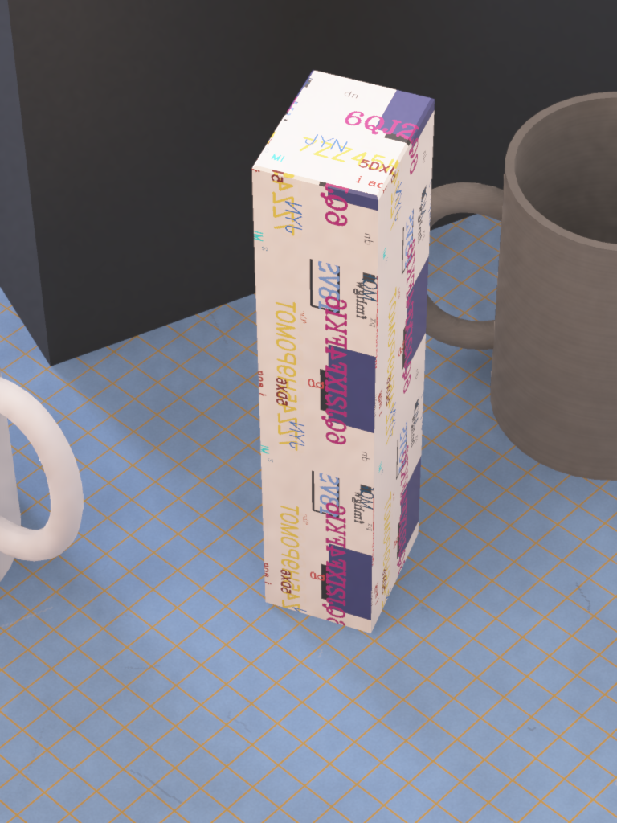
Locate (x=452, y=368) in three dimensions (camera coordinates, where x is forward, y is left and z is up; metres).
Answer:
(0.874, -0.051, 0.015)

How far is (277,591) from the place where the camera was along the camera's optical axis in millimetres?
793

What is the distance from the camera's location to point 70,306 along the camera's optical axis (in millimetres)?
861

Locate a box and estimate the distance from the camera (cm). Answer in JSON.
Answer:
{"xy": [341, 342], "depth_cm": 70.1}

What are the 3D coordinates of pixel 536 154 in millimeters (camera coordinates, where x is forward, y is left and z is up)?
(815, -75, 85)

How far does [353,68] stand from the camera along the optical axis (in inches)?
33.46

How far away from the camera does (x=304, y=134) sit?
2.215 ft

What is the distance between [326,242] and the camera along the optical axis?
0.676 meters

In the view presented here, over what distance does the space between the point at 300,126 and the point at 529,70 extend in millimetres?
235

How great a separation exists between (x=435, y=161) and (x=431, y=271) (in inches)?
1.59

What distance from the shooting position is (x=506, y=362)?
0.829 metres

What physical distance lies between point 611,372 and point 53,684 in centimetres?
20.5

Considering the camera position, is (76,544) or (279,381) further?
(76,544)

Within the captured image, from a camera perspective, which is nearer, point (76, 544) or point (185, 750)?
point (185, 750)

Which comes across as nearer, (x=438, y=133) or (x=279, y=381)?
(x=279, y=381)

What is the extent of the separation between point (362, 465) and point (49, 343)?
176 mm

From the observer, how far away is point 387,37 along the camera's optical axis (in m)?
0.848

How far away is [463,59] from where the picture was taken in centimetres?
87.3
